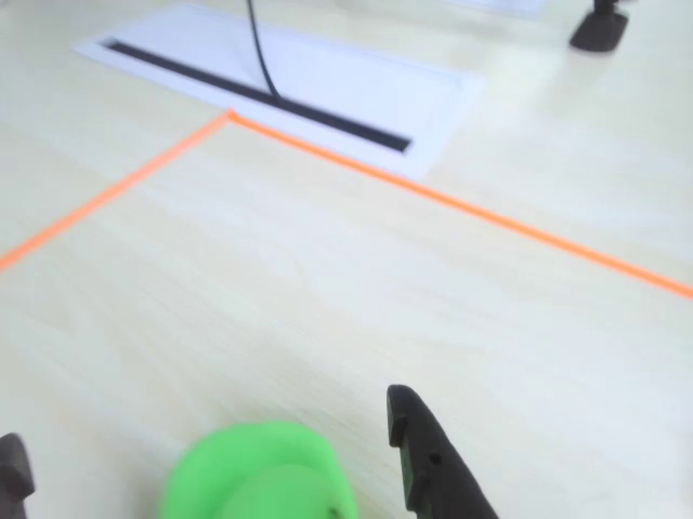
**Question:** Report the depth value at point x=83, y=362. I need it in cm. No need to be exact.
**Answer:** 18

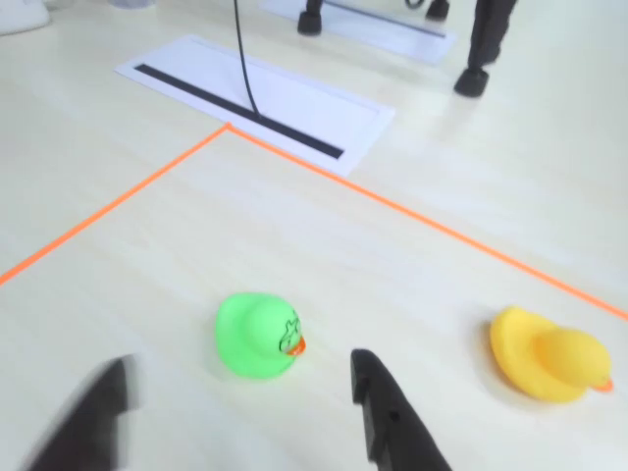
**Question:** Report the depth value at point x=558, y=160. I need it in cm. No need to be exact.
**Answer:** 39

